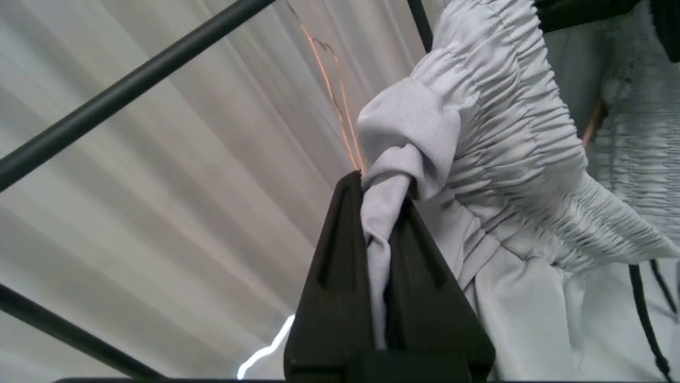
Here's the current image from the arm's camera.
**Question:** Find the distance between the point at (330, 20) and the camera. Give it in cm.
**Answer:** 118.0 cm

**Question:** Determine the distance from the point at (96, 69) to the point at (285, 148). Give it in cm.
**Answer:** 58.1 cm

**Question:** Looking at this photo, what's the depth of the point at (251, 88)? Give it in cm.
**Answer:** 110.1 cm

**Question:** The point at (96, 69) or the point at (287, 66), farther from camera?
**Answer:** the point at (287, 66)

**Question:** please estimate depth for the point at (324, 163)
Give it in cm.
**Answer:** 132.1 cm

